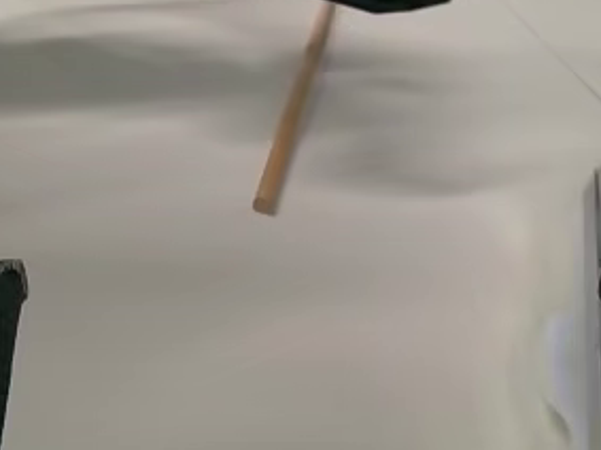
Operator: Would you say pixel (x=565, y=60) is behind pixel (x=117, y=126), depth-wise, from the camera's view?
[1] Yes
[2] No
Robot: 1
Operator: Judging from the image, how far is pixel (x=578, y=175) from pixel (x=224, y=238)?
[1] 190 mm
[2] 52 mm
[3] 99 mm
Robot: 1
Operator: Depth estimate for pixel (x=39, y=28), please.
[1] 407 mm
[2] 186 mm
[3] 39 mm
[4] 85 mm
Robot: 1
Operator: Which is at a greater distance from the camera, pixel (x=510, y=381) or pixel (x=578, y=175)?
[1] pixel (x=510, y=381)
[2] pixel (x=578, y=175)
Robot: 2
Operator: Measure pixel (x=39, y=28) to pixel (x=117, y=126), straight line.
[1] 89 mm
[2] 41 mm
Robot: 1
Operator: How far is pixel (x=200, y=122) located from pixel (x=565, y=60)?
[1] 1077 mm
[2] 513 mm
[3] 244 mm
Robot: 3
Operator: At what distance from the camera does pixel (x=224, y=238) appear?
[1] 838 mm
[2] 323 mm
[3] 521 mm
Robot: 2
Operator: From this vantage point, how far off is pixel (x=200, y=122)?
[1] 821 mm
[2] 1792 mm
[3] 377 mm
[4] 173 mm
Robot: 3
